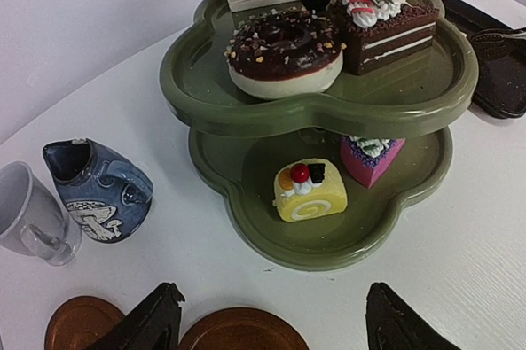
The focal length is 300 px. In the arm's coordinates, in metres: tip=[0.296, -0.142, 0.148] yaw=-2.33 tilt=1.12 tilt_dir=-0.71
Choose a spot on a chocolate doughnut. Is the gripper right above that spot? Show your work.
Chocolate doughnut: pixel (282, 54)
Where the gripper would land: (293, 329)
Gap right in the image ≈ 0.004 m
Gap up in the image ≈ 0.113 m
Image right, in the arm's axes = (cos(yaw), sin(yaw)) = (cos(-2.33), sin(-2.33)) = (-0.688, -0.725)
Image up, in the arm's axes = (-sin(yaw), cos(yaw)) = (0.725, -0.688)
Move = gap right × image right + gap up × image up = 0.004 × (-0.688, -0.725) + 0.113 × (0.725, -0.688) = (0.079, -0.081) m
Goal = tip + move = (0.296, -0.142) + (0.079, -0.081) = (0.375, -0.223) m
Length of the move = √(0.079² + (-0.081)²) = 0.113 m
Lined up (within 0.02 m)? 0.113 ≥ 0.02, so no
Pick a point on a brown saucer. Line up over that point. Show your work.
Brown saucer: pixel (235, 335)
Where the gripper would land: (293, 329)
Gap right in the image ≈ -0.045 m
Gap up in the image ≈ -0.005 m
Image right, in the arm's axes = (cos(yaw), sin(yaw)) = (cos(-2.33), sin(-2.33)) = (-0.688, -0.725)
Image up, in the arm's axes = (-sin(yaw), cos(yaw)) = (0.725, -0.688)
Move = gap right × image right + gap up × image up = -0.045 × (-0.688, -0.725) + (-0.005) × (0.725, -0.688) = (0.027, 0.036) m
Goal = tip + move = (0.296, -0.142) + (0.027, 0.036) = (0.323, -0.106) m
Length of the move = √(0.027² + 0.036²) = 0.045 m
Lined up already (within 0.02 m)? 0.045 ≥ 0.02, so no
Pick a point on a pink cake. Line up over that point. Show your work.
Pink cake: pixel (367, 158)
Where the gripper would land: (293, 329)
Gap right in the image ≈ 0.070 m
Gap up in the image ≈ 0.135 m
Image right, in the arm's axes = (cos(yaw), sin(yaw)) = (cos(-2.33), sin(-2.33)) = (-0.688, -0.725)
Image up, in the arm's axes = (-sin(yaw), cos(yaw)) = (0.725, -0.688)
Move = gap right × image right + gap up × image up = 0.070 × (-0.688, -0.725) + 0.135 × (0.725, -0.688) = (0.050, -0.144) m
Goal = tip + move = (0.296, -0.142) + (0.050, -0.144) = (0.346, -0.286) m
Length of the move = √(0.050² + (-0.144)²) = 0.152 m
Lined up already (within 0.02 m)? 0.152 ≥ 0.02, so no
